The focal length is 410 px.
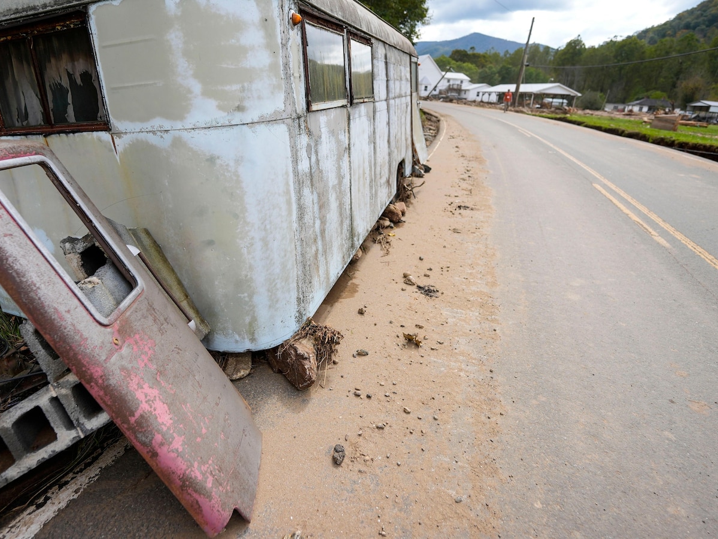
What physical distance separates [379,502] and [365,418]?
2.21 feet

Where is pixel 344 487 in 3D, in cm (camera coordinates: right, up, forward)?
(-9, -136, 253)

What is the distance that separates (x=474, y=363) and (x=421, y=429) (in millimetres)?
944

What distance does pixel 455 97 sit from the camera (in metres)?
62.5

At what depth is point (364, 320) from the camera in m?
4.26

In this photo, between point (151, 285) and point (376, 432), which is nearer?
point (151, 285)

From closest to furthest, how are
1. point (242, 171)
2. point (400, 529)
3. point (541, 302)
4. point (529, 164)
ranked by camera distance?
point (400, 529)
point (242, 171)
point (541, 302)
point (529, 164)

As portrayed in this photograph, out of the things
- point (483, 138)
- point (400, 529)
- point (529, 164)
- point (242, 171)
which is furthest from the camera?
point (483, 138)

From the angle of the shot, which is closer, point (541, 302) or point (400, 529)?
point (400, 529)

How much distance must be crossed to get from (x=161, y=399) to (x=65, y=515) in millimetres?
1106

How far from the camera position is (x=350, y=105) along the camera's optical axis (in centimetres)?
436

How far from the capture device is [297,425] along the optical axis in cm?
298

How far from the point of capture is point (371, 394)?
328 cm

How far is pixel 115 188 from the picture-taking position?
113 inches

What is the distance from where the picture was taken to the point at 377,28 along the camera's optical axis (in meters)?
5.55

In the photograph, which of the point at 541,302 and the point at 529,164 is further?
the point at 529,164

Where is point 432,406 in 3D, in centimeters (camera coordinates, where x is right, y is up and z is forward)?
(57, -106, 319)

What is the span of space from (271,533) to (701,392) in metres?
3.47

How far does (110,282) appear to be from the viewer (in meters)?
2.18

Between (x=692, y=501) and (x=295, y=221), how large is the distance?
10.2 feet

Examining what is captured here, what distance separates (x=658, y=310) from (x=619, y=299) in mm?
356

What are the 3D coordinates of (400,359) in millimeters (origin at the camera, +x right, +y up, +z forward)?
(371, -811, 3714)

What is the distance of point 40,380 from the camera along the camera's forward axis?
2.98m
